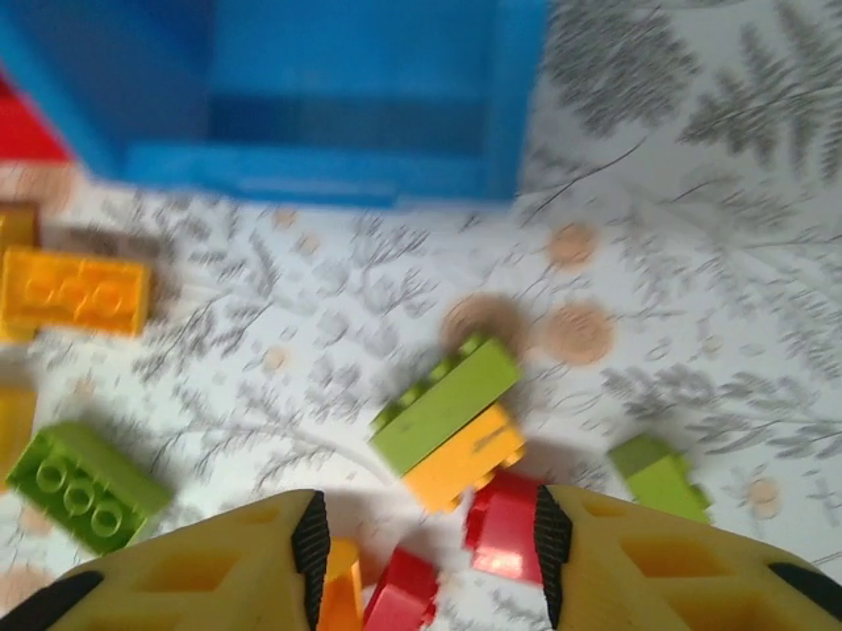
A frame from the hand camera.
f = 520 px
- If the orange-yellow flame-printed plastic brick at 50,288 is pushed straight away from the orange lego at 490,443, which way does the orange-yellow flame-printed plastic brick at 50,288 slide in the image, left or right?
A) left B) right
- A
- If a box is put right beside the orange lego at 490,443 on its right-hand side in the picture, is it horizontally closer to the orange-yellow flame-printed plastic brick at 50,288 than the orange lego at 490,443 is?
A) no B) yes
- A
